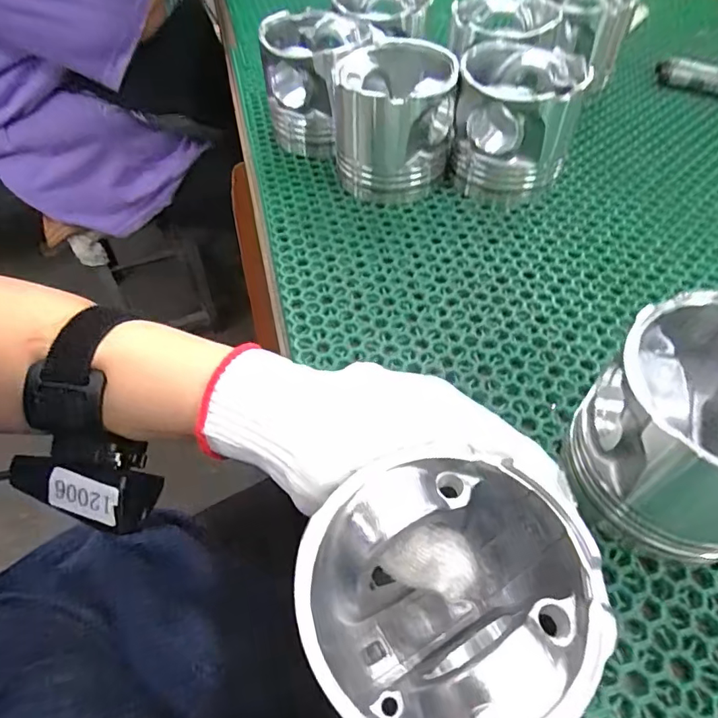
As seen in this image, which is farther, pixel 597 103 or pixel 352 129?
pixel 597 103

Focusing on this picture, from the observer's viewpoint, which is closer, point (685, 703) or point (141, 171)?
point (685, 703)

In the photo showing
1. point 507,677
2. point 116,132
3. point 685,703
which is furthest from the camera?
point 116,132

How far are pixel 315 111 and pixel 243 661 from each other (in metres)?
0.451

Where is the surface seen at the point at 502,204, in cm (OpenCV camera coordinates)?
(11.7, -12.5, 40.2)

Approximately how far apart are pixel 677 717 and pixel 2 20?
2.761 feet

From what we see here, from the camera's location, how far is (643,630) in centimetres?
21.9

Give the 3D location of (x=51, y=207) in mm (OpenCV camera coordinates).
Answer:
(-504, -248, 811)

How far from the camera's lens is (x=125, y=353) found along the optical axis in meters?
0.227

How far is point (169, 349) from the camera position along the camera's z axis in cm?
23.2

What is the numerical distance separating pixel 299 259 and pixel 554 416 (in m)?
0.207

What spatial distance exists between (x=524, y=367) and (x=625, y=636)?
14.7 cm

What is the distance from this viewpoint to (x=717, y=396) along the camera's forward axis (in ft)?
0.790

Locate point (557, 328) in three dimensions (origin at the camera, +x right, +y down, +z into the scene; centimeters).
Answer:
(13.0, -2.0, 32.5)

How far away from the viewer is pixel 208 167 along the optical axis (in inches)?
33.31

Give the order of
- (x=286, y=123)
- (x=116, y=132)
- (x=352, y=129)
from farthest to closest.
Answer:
(x=116, y=132) > (x=286, y=123) > (x=352, y=129)

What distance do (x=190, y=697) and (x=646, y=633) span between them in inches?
11.46

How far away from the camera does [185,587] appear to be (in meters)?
0.386

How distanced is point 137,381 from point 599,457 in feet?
0.698

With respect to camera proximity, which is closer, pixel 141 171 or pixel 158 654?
pixel 158 654

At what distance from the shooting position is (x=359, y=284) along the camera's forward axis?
353 millimetres

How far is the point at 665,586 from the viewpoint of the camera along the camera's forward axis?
0.229 m

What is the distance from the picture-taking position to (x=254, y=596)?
0.433 metres
